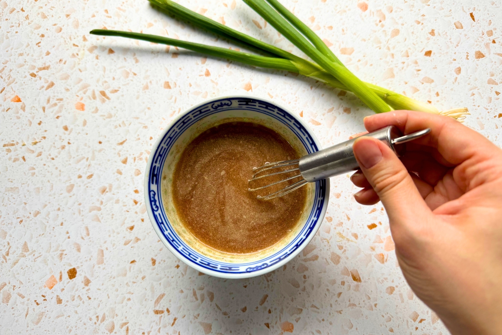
(1) Let me know whether the bowl at (164, 181) is farther from the camera than 18 inches. Write 1 for yes and 0 for no.
Solution: 0
(2) Could you check if the whisk at (324, 162) is closer to the camera than 5 inches? Write 1 for yes and 0 for no.
Solution: 0
(3) How far away does the bowl rim at (177, 252) sit from the point where this was shot?
Solution: Roughly 9.4 inches.
(4) What depth would a depth sensor at the camera report for the spot at (281, 89)?
Solution: Roughly 11.9 inches.
(5) Does the spot at (455, 50) lie beyond 22 inches of the camera? Write 1 for yes and 0 for no.
Solution: 0
(6) Depth reading at the spot at (53, 102)?
Solution: Roughly 12.0 inches.
